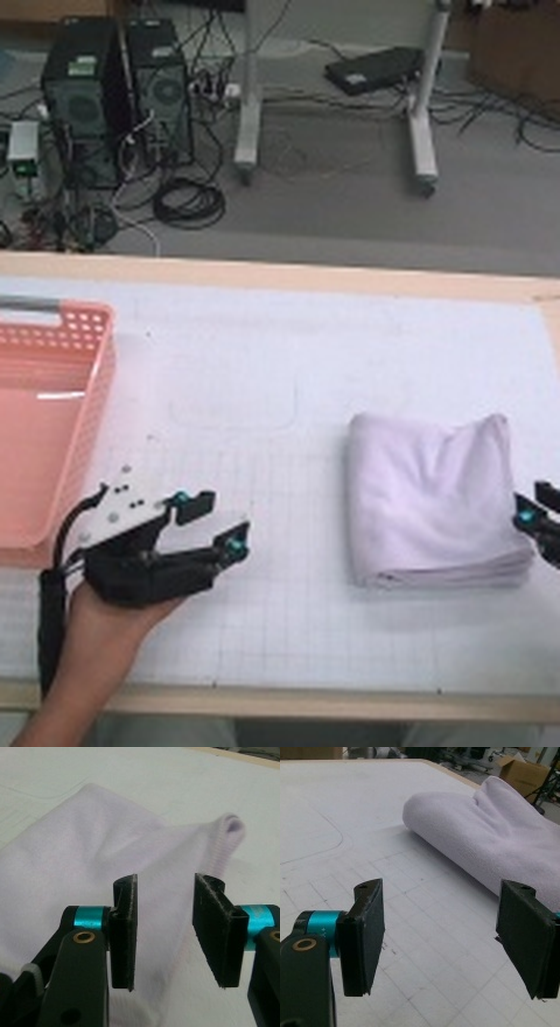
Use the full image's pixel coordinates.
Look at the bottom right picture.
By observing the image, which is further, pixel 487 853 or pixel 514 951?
pixel 487 853

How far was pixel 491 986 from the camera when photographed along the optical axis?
0.17 meters

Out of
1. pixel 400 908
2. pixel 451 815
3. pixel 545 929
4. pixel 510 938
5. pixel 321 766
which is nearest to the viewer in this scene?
pixel 545 929

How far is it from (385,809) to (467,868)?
15.3 centimetres

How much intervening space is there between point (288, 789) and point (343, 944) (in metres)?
0.31

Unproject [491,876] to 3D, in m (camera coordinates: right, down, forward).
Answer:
(0.064, -0.010, 0.227)

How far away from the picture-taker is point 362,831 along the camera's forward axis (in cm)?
27.8

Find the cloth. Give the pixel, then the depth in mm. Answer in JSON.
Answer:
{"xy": [508, 846], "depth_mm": 242}

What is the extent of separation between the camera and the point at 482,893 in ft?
0.80

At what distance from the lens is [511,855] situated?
0.23 m

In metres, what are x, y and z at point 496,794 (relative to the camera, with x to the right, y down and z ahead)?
(0.095, -0.115, 0.315)

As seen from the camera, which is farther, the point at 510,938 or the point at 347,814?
the point at 347,814

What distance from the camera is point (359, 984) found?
7.5cm

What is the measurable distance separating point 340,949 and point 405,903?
0.442 feet

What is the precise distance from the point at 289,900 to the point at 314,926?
0.12 m

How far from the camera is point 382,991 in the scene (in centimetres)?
14.8

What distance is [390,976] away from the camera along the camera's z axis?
0.513 feet

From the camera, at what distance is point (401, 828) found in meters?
0.30
